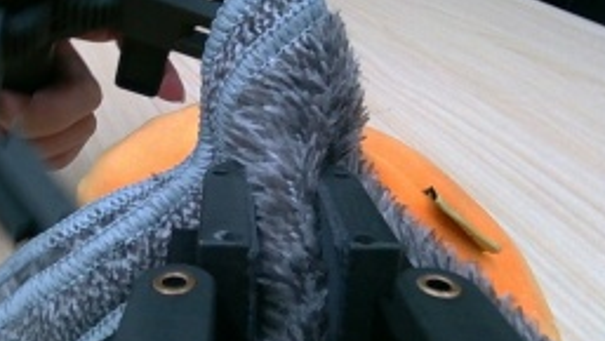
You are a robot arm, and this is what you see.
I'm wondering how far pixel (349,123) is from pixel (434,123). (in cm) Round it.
26
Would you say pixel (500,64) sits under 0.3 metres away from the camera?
no
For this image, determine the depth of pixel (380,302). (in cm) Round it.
7
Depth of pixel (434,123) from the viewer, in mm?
352
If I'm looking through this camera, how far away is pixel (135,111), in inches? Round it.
13
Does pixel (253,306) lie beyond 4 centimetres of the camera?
yes
